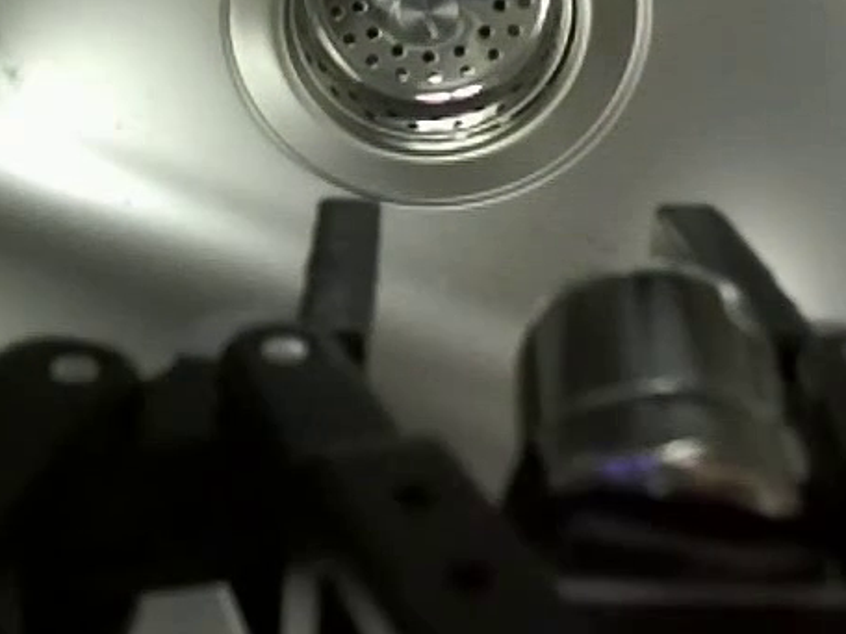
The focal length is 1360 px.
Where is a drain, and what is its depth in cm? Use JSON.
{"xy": [433, 91], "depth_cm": 41.1}
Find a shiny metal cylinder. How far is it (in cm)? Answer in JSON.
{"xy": [665, 393], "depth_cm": 11.9}
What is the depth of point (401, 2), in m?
0.403
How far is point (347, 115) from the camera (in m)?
0.416
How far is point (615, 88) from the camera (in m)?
0.402
